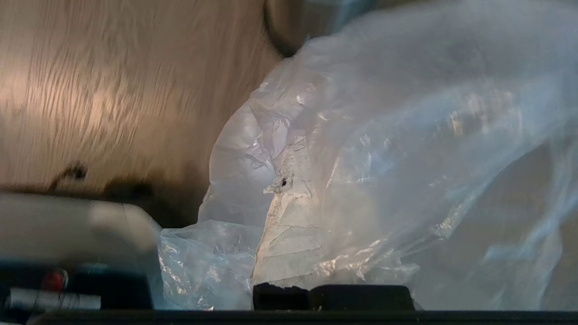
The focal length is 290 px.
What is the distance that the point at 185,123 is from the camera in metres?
0.675

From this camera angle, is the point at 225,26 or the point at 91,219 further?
the point at 225,26

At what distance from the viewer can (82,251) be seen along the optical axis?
0.429 meters

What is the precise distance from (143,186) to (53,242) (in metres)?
0.254

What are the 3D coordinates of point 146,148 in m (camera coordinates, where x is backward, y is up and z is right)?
(-0.677, 0.036, -0.333)

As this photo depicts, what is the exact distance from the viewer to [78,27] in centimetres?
66.3

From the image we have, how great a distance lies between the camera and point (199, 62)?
2.191 ft

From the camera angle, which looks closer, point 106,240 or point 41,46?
point 106,240

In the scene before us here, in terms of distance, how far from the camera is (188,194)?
68.3 cm

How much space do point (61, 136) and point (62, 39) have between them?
22.1 centimetres

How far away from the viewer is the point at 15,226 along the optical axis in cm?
42.3

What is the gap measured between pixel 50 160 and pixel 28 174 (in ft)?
0.212

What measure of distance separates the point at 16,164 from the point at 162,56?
0.430 metres

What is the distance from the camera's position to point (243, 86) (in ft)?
2.200

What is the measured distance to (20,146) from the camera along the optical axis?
26.63 inches

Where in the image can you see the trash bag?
[383, 149]

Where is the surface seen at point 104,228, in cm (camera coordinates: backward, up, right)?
(-42.5, -9.4, -27.2)

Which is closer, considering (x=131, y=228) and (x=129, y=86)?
(x=131, y=228)
